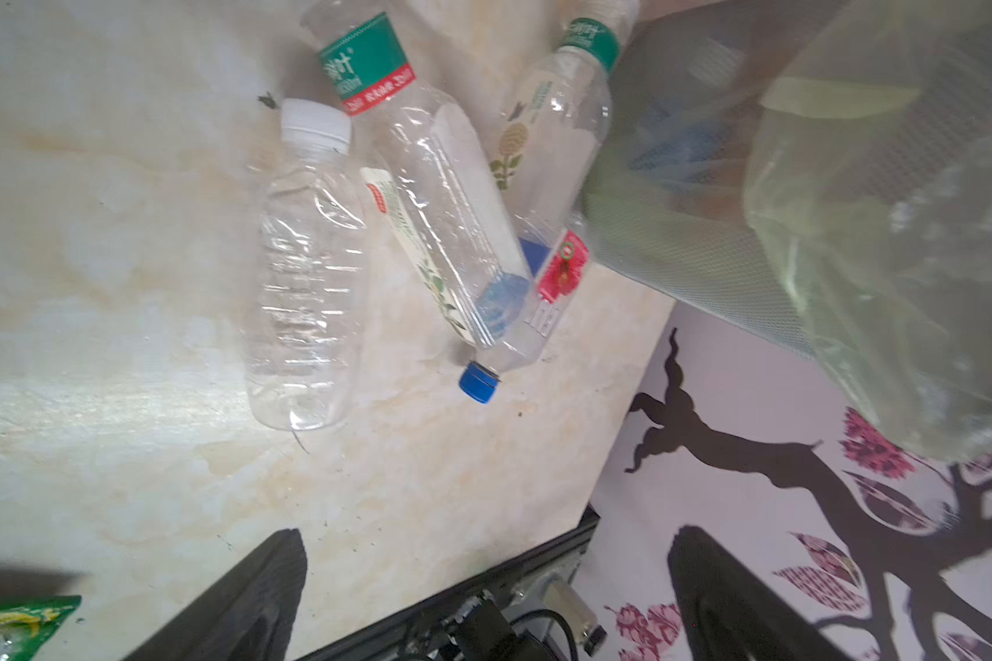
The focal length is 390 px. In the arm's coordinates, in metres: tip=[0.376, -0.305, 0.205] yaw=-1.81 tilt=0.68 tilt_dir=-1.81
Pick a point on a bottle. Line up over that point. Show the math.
Bottle: pixel (306, 331)
Where the gripper would land: (270, 300)
Error right in the image ≈ 0.016 m
Error up in the image ≈ -0.024 m
Image right, in the arm's axes = (cos(yaw), sin(yaw)) = (cos(-1.81), sin(-1.81)) = (-0.237, -0.972)
Image up, in the arm's axes = (-sin(yaw), cos(yaw)) = (0.972, -0.237)
Move = error right * image right + error up * image up = 0.016 * (-0.237, -0.972) + (-0.024) * (0.972, -0.237) = (-0.027, -0.010) m
Goal = tip + move = (0.376, -0.305) + (-0.027, -0.010) = (0.349, -0.315) m
Length of the move = sqrt((-0.027)^2 + (-0.010)^2) = 0.029 m
Lined up before moving (within 0.02 m)? 0.029 >= 0.02, so no
